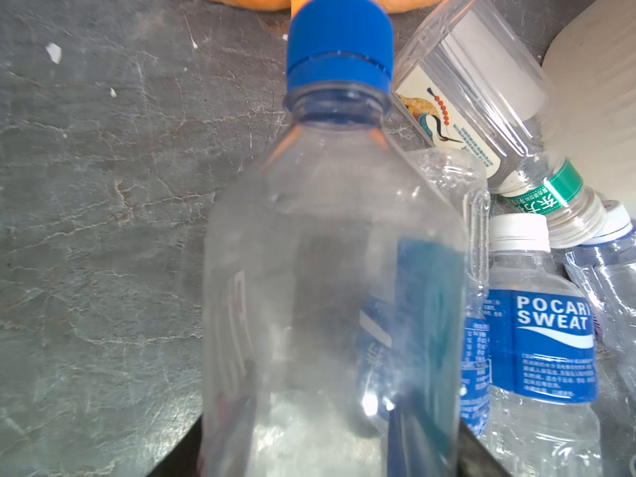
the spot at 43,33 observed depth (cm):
14.8
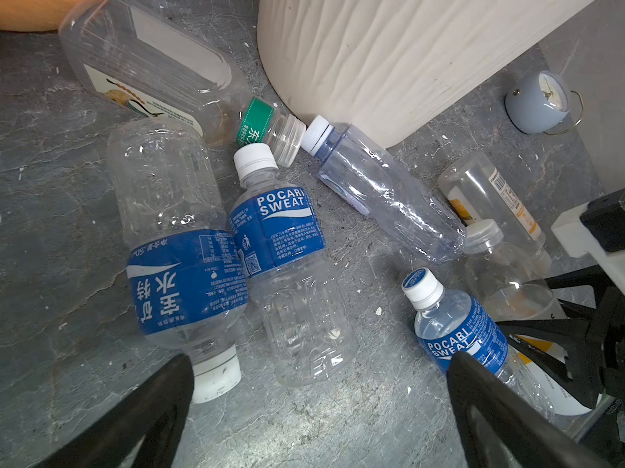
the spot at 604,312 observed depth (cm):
19.2
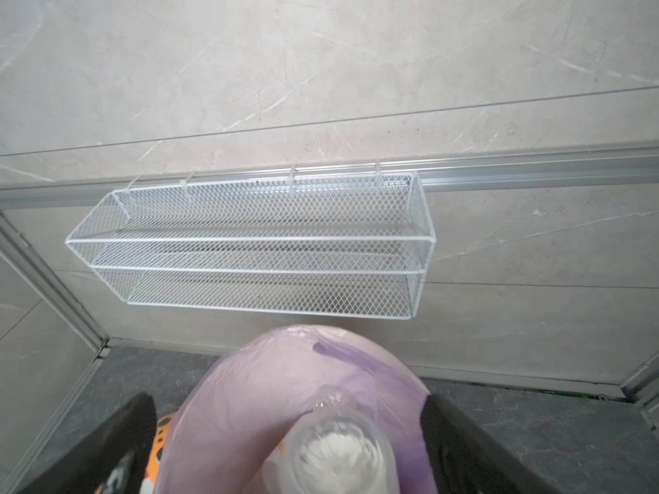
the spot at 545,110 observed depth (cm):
32.0
